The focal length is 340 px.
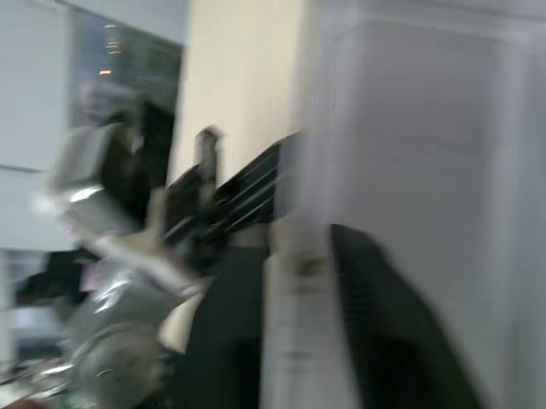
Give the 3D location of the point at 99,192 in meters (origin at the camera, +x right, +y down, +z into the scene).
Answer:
(-0.066, -0.005, 0.130)

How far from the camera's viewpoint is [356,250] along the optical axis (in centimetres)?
7.8

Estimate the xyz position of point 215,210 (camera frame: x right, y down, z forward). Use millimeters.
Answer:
(-25, 3, 157)

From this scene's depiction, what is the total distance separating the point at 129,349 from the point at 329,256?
192 millimetres

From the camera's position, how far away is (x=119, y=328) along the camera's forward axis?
0.711ft

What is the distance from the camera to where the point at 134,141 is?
15.9cm

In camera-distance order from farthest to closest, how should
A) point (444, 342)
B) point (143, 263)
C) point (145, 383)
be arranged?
point (145, 383)
point (143, 263)
point (444, 342)

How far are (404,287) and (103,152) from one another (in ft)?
0.40

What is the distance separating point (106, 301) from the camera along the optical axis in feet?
0.69

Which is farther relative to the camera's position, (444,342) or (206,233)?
(206,233)

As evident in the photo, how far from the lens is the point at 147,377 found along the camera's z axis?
23.3cm

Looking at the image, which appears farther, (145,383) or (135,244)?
(145,383)

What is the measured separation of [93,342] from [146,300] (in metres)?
0.04

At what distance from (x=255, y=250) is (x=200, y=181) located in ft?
0.29

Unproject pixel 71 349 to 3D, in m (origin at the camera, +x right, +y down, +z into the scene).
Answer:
(-0.126, 0.093, 0.213)

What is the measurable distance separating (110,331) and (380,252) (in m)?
0.20

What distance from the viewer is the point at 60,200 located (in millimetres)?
127

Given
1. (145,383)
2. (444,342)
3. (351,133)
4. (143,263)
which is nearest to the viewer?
(444,342)

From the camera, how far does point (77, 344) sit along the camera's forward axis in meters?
0.21

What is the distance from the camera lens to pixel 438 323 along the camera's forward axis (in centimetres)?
6.7

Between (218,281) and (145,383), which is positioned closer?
(218,281)

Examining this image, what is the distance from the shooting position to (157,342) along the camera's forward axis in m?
0.24

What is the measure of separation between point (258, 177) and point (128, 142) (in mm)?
62
